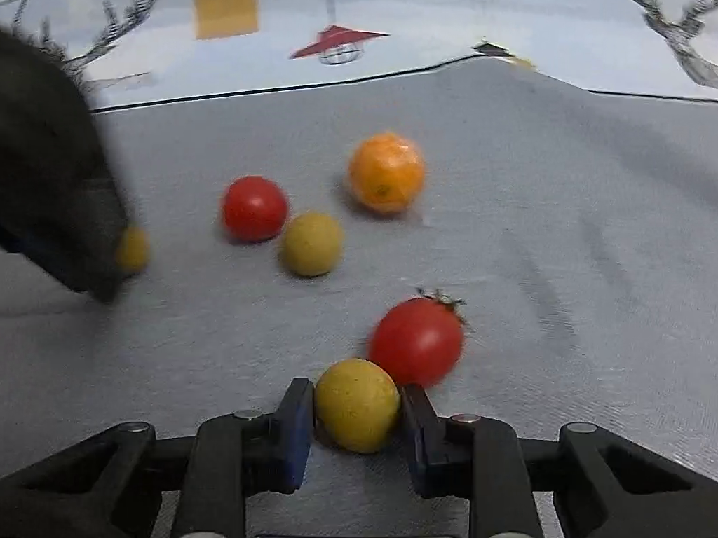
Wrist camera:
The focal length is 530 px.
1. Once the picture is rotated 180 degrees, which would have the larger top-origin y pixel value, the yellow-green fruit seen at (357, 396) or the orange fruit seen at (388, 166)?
the orange fruit
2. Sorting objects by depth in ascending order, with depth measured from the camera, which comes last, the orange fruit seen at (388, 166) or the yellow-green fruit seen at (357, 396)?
the orange fruit
